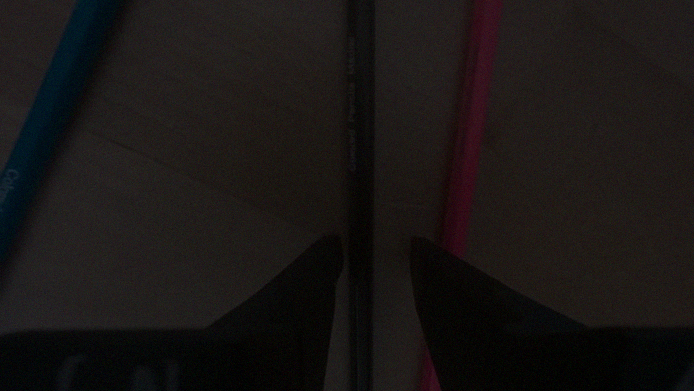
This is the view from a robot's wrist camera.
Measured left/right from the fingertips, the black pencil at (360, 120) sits 0.007 meters to the left.
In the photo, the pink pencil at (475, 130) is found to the right of the gripper.
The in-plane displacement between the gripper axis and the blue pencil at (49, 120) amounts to 0.080 meters to the left and 0.044 meters up.
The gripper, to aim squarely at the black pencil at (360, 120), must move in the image up.
